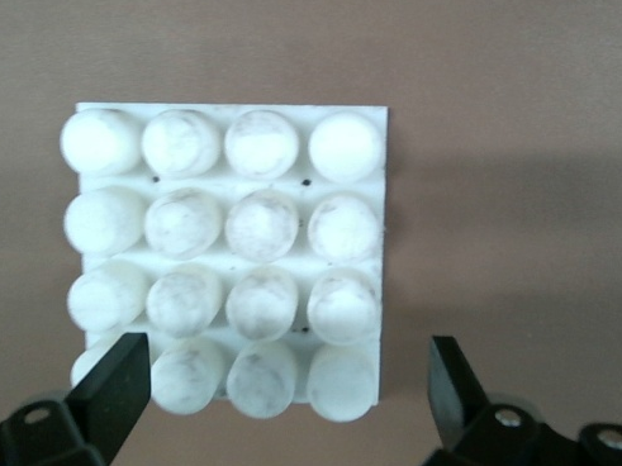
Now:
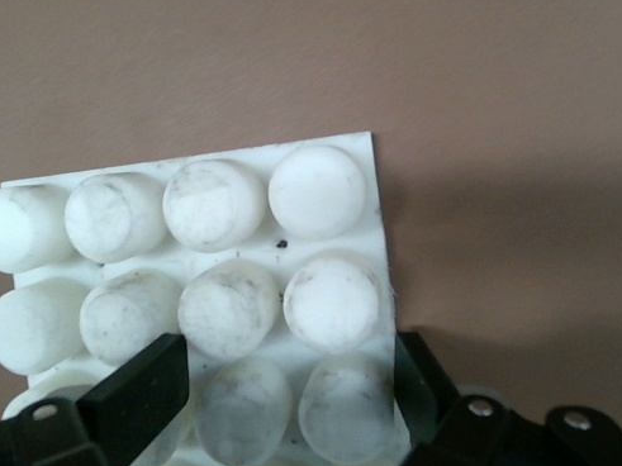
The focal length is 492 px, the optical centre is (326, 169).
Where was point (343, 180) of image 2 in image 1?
moved
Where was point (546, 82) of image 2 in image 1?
[37, 218]
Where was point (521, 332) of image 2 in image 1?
[10, 377]
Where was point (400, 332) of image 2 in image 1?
on the gripper
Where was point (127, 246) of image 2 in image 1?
moved
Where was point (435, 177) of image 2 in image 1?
out of view
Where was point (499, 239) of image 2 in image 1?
[1, 316]
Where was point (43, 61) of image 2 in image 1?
out of view
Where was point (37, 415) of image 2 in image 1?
on the gripper
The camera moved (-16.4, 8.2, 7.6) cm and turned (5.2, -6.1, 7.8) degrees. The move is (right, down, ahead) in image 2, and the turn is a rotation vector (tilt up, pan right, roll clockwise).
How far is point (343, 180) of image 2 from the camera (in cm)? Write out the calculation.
In image 1: it moved, so can't triangulate
Estimated depth ≈ 13.5 cm
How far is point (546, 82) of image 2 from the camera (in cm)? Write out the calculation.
In image 1: (37, 218)
Lens distortion: small
Corrected for the turn = (37, 218) rotated by (-5.2, 6.1, -7.8) degrees = (111, 294)
Parallax in x = 111 - 546 = -435 px
Pixels from centre = 111 - 326 = -215 px
Depth = (focal length * move right - pixels from centre * move ahead) / parallax = (492 * (-16.4) - (-215) * 7.6) / (-435) = (-8068.8 - (-1634)) / (-435) = -6434.8 / (-435) = 14.8 cm
